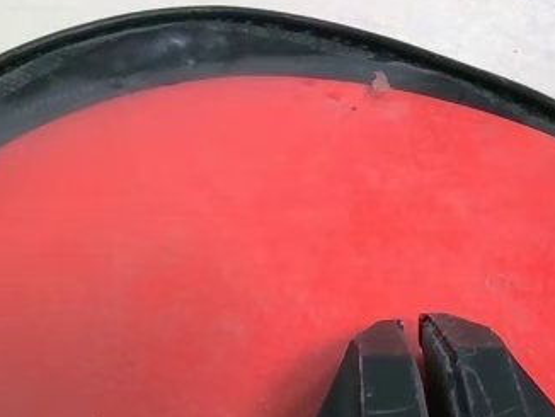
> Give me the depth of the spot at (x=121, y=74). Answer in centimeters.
About 14.8 centimeters from the camera.
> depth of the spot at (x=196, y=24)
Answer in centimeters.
Its depth is about 15.5 centimeters.
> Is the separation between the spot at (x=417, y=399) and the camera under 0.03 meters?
No
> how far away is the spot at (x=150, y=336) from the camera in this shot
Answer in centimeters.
Approximately 10.7 centimeters.
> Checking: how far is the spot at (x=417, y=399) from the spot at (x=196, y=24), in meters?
approx 0.108 meters
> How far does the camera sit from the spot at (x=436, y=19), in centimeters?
Approximately 19.7 centimeters.
